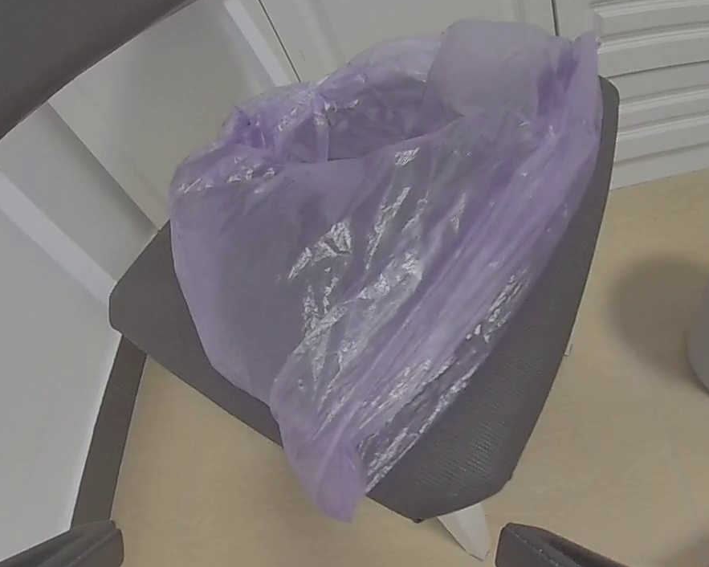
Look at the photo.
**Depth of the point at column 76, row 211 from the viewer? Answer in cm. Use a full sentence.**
Along the camera's viewing axis, the point at column 76, row 211 is 80.9 centimeters out.

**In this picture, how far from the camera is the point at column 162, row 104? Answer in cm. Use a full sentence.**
The distance between the lens and the point at column 162, row 104 is 61.5 centimeters.

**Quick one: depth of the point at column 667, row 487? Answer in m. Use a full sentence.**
The point at column 667, row 487 is at a depth of 0.450 meters.

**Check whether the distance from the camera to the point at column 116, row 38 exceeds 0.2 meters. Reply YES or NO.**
YES.

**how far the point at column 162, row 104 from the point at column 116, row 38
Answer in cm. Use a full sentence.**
Measured in 3D, the distance from the point at column 162, row 104 to the point at column 116, row 38 is 30.7 centimeters.

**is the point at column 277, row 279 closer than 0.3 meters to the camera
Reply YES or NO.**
YES.

